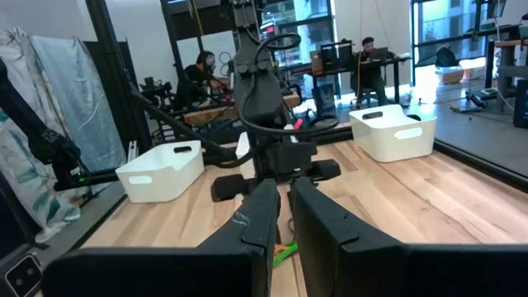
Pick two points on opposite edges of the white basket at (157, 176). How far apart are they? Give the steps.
Actual size ≈ 19.8 cm
Opposite edges: (127, 192), (202, 153)
Size in the image = √((202 - 127)² + (192 - 153)²) = 85 px
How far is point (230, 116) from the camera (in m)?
1.780
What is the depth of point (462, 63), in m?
3.889
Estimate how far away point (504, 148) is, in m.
2.156
